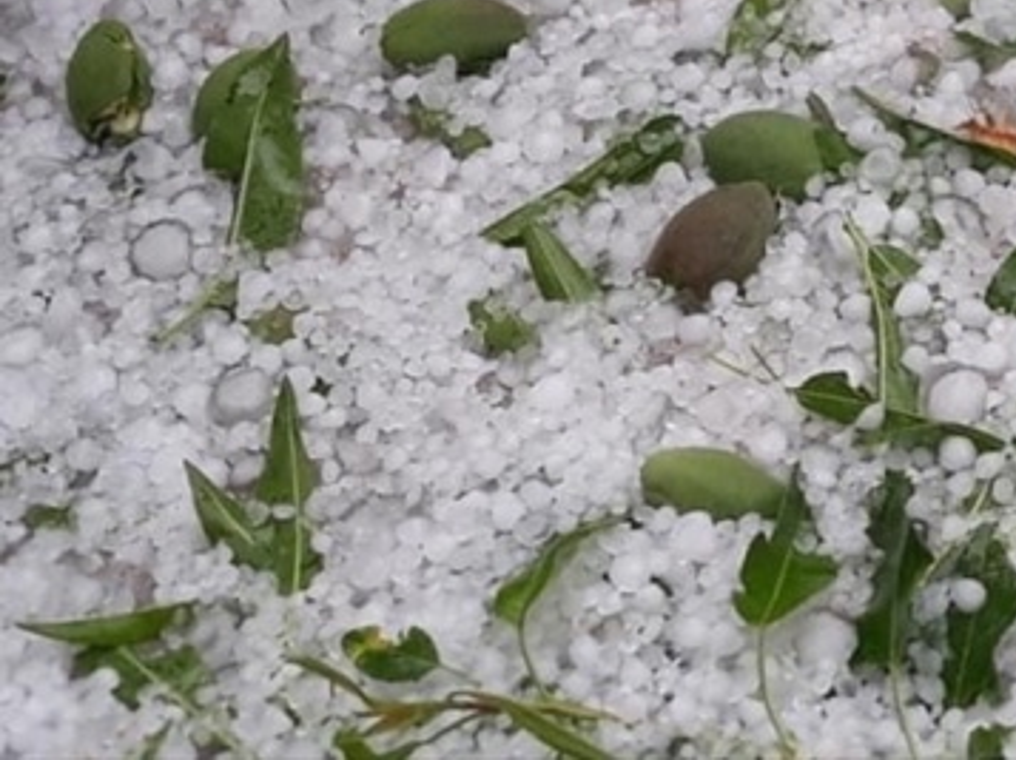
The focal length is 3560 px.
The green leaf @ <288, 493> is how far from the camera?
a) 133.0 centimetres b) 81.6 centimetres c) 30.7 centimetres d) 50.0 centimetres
b)

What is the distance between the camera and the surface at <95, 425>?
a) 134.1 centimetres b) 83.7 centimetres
b)

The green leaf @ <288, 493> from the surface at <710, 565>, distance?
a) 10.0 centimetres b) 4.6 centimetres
a)

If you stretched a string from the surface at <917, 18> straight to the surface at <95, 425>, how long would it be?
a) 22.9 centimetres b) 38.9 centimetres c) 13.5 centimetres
a)

